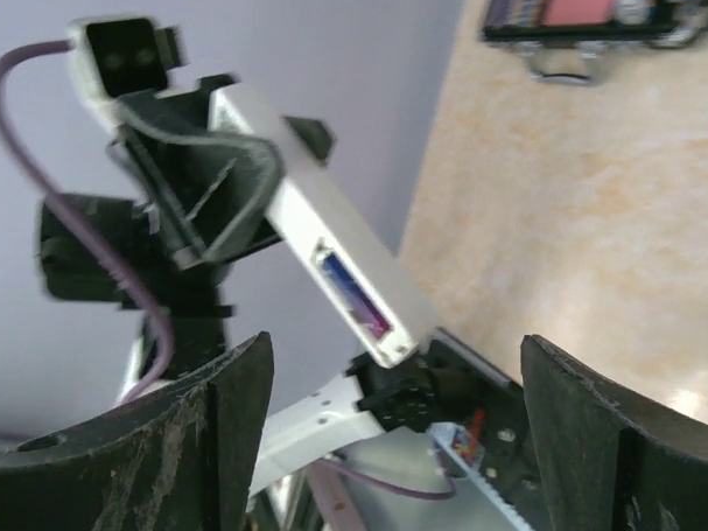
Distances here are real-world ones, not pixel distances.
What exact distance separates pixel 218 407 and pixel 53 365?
28.45 inches

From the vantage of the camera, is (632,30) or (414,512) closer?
(632,30)

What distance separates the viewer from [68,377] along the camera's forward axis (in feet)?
2.376

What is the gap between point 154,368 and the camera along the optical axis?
38.2 centimetres

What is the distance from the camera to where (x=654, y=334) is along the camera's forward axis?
1.301ft

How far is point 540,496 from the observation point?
1.553 ft

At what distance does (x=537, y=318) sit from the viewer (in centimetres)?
51.9

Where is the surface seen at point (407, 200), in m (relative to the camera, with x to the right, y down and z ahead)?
(0.091, -0.108, 0.837)

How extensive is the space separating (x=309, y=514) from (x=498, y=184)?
0.651 m

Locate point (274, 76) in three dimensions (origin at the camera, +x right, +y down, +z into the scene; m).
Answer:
(-0.106, -0.259, 0.710)

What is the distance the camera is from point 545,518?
0.464 metres

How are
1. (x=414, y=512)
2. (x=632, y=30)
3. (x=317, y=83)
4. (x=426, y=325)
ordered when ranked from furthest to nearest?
(x=317, y=83) > (x=414, y=512) > (x=632, y=30) > (x=426, y=325)

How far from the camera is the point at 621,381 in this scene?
420 millimetres

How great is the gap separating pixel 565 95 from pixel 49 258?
1.607 feet

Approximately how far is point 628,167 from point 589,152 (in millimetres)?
52

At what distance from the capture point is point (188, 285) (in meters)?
0.373

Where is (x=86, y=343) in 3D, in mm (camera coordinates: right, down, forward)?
(-358, 106, 721)

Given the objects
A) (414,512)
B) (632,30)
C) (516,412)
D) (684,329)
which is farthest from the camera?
(414,512)

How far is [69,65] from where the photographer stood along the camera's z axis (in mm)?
626

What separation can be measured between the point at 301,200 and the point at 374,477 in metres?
0.630

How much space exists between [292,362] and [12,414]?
37.7 centimetres

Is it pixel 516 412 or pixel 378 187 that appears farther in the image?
pixel 378 187

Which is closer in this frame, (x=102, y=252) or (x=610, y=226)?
(x=102, y=252)
